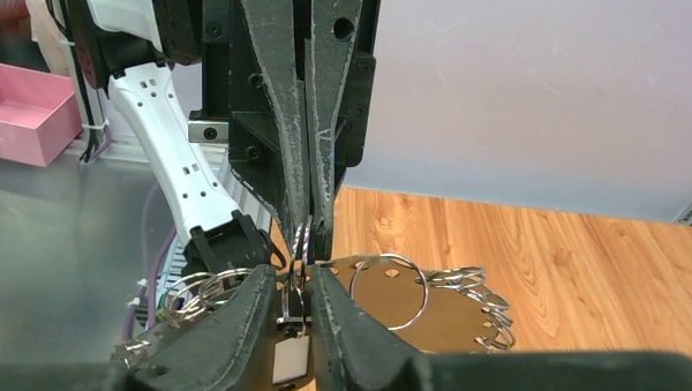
Q1. How far away does the spot at (246,225) sit from the point where this was shot? Answer in centimeters. No need to be exact.
A1. About 50 cm

Q2. What's the straight distance from the spot at (466,32) over to the spot at (241,356)? Answer in centimeters. No need to be exact.
A2. About 68 cm

Q3. Determine whether the spot at (634,122) or the spot at (241,356) is closer to the camera.
A3. The spot at (241,356)

Q4. The spot at (654,149) is how far from the camera? Answer in centimeters. No need to be exact.
A4. About 82 cm

Q5. What's the depth to the spot at (466,32)? Answer in centimeters. No need to be exact.
A5. About 69 cm

